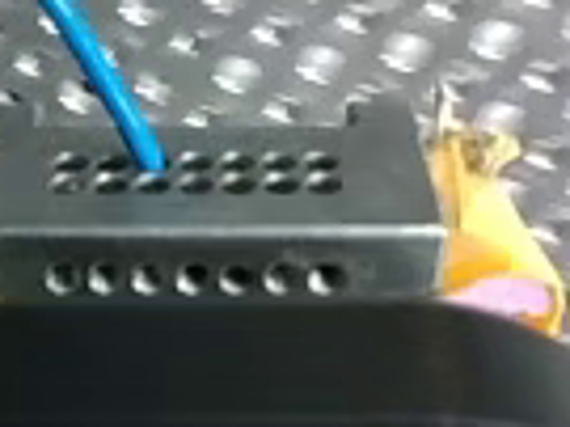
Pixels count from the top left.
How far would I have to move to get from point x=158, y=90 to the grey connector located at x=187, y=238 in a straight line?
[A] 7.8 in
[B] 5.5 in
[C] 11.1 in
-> [A]
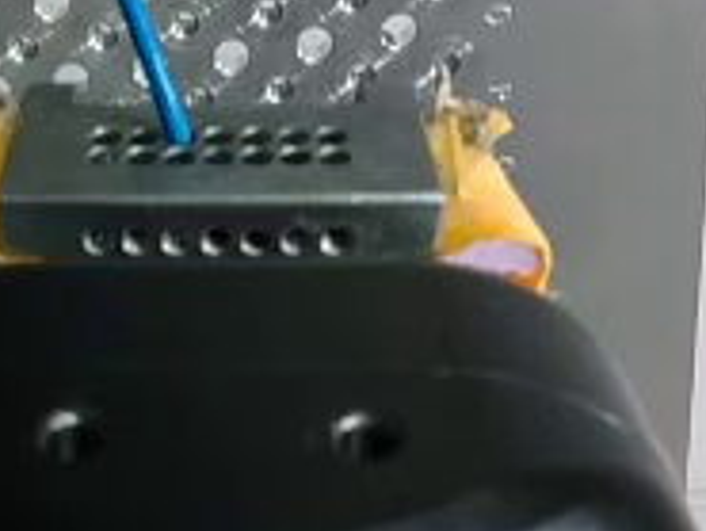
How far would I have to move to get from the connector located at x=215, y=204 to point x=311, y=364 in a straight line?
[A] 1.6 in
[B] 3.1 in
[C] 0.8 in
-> [A]
